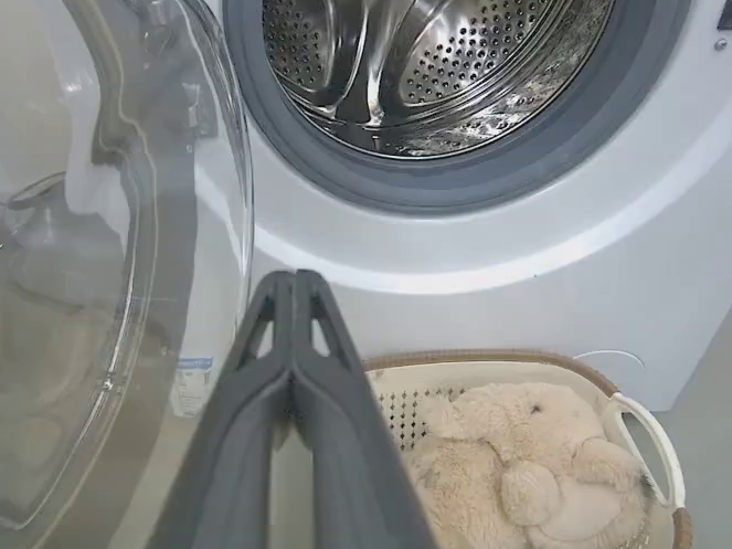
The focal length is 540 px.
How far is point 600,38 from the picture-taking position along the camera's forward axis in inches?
17.97

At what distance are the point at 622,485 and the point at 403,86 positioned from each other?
59.7 centimetres

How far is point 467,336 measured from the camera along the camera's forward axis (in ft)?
1.946

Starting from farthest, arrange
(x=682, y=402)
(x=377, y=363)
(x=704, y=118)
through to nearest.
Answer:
(x=682, y=402), (x=377, y=363), (x=704, y=118)

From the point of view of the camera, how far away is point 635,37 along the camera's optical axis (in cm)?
42.8

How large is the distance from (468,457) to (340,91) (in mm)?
553

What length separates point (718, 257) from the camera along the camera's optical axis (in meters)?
0.540

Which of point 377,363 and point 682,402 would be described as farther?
point 682,402

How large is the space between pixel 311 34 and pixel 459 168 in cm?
39.4

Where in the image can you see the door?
(44, 259)

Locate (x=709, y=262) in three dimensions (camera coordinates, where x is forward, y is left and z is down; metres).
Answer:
(0.543, -0.324, -0.012)

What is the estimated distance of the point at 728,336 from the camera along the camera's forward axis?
0.838 meters

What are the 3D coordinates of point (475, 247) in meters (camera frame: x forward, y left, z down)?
(0.537, -0.104, -0.025)

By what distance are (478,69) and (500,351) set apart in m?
0.421

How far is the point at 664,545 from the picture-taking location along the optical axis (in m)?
0.461

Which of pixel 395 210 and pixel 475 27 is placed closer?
pixel 395 210

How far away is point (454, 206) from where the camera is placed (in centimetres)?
50.9

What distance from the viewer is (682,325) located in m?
0.598
